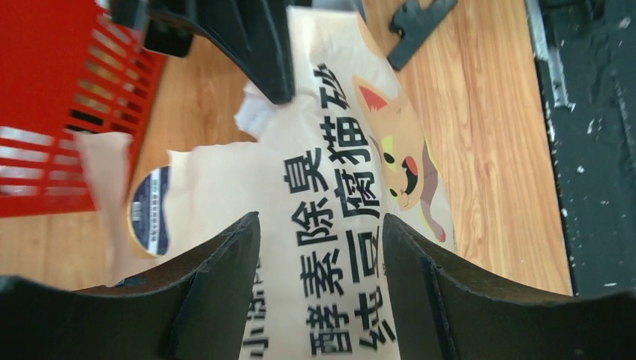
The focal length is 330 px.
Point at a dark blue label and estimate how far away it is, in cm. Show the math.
Pixel: (144, 211)
Opposite edges: (148, 252), (149, 174)
Apparent size = √((149 - 148)² + (252 - 174)²) = 78 px
True size ≈ 8.3 cm
Distance = focal length × true size / apparent size = 330 × 8.3 / 78 = 35.1 cm
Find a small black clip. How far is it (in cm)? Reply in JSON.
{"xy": [416, 20], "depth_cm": 34.6}
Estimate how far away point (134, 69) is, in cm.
36.1
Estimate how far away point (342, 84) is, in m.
0.189
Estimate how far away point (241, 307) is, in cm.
11.6
